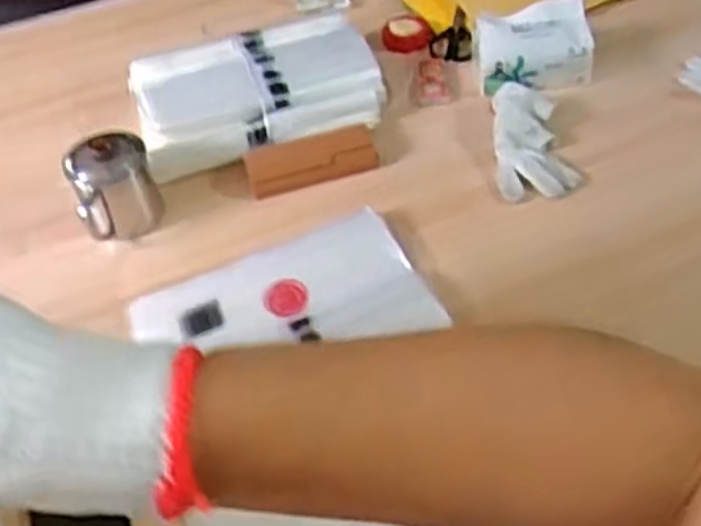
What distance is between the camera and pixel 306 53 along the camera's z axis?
41.26 inches

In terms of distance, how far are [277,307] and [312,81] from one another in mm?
322

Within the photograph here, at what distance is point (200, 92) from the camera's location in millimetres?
1029

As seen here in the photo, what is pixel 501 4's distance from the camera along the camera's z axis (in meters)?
1.183

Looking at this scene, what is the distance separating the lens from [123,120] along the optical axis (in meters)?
1.123

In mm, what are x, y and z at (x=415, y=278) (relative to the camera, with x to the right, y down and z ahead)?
(66, 16, 836)

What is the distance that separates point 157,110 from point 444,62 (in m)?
0.384

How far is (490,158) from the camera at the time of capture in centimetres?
96.1

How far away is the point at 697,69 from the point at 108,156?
70.6 centimetres

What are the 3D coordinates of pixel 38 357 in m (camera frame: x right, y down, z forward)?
(-0.081, 0.025, 0.220)

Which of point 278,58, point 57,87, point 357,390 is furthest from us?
point 57,87

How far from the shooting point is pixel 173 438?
8.76 inches

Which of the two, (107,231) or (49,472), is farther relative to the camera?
(107,231)

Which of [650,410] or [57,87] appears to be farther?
[57,87]

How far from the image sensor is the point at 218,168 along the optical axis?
99.7 cm

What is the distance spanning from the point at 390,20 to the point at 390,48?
0.044 metres

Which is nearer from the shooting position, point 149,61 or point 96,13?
point 149,61

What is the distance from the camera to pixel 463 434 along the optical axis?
0.257 m

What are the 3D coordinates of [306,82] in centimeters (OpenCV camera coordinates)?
(-5.4, -22.0, 102.0)

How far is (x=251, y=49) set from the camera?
1.071 metres

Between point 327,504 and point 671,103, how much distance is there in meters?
0.874

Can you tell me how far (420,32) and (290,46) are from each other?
0.610 ft

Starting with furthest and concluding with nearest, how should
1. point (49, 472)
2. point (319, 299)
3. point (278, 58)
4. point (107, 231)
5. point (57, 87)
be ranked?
point (57, 87) → point (278, 58) → point (107, 231) → point (319, 299) → point (49, 472)
